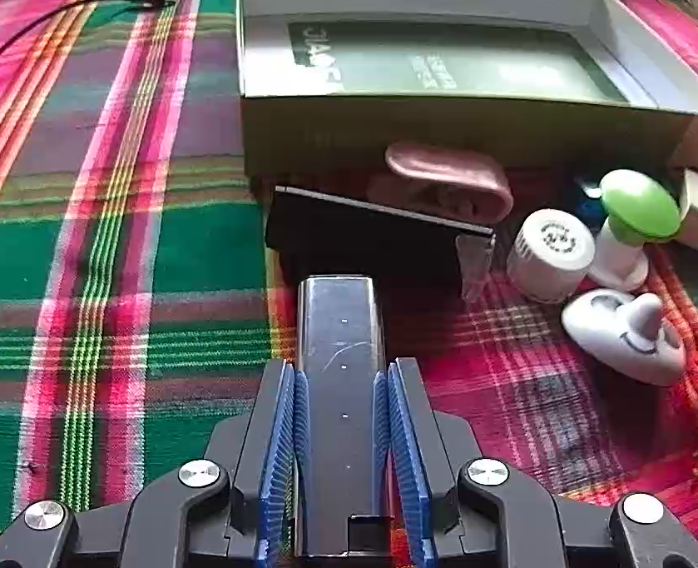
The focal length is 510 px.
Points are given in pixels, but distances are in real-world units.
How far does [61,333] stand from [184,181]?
74mm

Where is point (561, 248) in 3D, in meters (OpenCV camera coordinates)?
(0.069, -0.011, 0.156)

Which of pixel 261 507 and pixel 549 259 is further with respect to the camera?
pixel 549 259

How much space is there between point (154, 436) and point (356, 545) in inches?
2.47

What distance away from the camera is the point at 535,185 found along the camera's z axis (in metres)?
0.20

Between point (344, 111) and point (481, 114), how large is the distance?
0.167ft

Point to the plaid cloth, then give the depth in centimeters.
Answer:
[3, 259], 15.5 centimeters

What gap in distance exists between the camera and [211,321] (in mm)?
150

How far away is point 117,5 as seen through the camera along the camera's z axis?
27.7cm

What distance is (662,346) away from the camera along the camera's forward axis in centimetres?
13.3

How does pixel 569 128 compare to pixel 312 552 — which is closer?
pixel 312 552

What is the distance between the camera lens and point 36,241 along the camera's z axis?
6.36 inches

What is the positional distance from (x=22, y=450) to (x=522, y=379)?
0.483ft

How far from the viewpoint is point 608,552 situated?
66 mm

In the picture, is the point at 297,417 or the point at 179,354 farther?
the point at 179,354

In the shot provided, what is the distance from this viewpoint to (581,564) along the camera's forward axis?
0.224 feet

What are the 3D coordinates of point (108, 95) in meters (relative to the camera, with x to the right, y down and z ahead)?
(-0.116, -0.089, 0.216)

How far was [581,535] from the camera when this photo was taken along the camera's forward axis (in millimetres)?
70
